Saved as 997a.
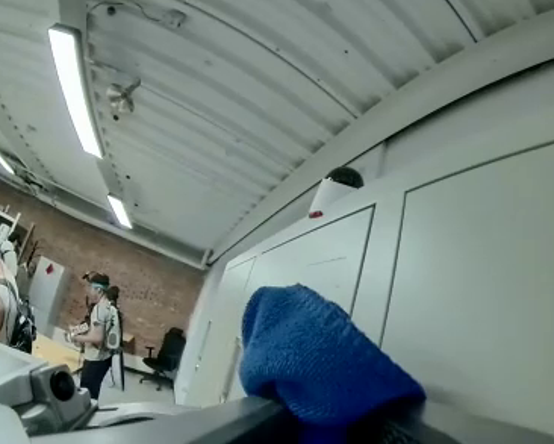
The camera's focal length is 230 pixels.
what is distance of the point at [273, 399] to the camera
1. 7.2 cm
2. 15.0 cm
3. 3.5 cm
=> 1. 7.2 cm
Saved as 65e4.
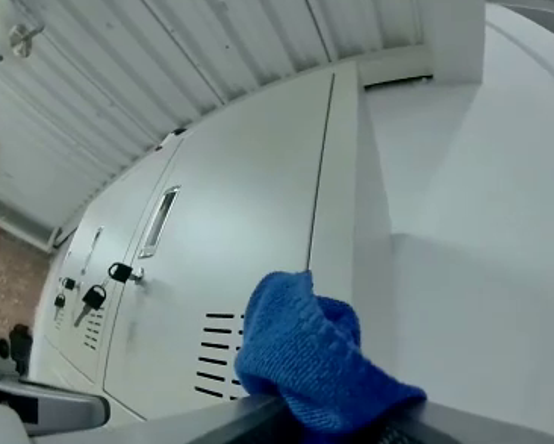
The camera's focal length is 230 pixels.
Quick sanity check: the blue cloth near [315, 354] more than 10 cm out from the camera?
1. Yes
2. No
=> 2. No
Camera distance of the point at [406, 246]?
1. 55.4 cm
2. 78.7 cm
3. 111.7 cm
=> 1. 55.4 cm
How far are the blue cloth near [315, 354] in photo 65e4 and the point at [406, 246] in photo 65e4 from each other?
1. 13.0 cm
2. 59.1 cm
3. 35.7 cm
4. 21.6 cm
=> 2. 59.1 cm
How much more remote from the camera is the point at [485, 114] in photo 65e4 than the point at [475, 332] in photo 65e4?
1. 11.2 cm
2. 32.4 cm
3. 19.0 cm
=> 2. 32.4 cm
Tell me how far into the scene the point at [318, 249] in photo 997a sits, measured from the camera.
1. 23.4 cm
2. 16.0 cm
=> 1. 23.4 cm
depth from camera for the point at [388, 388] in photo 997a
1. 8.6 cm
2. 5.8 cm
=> 2. 5.8 cm
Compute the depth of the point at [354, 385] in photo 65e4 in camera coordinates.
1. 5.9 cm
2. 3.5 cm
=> 1. 5.9 cm
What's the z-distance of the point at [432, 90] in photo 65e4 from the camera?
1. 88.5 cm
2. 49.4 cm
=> 1. 88.5 cm
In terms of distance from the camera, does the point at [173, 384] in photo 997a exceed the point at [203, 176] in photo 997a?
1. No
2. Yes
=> 2. Yes
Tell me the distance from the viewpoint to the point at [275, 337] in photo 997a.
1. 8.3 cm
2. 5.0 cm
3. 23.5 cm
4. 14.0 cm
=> 1. 8.3 cm
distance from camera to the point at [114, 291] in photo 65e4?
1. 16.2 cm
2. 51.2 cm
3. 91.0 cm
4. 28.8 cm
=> 4. 28.8 cm
